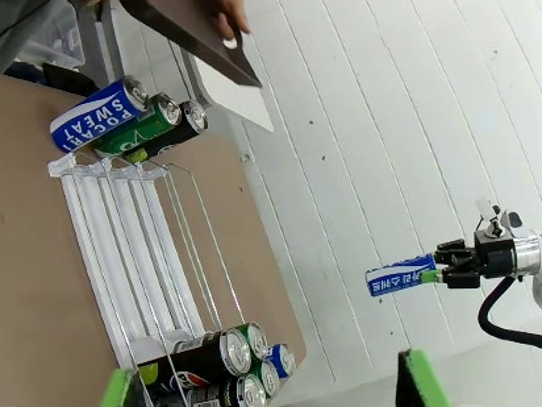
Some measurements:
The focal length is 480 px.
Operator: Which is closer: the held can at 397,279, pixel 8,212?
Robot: Pixel 8,212.
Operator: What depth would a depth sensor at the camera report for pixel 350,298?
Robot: 82.7 inches.
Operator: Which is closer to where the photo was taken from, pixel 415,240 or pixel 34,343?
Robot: Pixel 34,343.
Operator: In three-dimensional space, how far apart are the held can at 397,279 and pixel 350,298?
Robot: 51.4 inches.
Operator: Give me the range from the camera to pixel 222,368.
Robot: 19.9 inches.
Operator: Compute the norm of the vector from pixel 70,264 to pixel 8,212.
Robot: 4.0 inches.
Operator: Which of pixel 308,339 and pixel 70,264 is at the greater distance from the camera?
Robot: Pixel 308,339.
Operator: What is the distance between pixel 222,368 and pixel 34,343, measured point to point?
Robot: 8.1 inches.
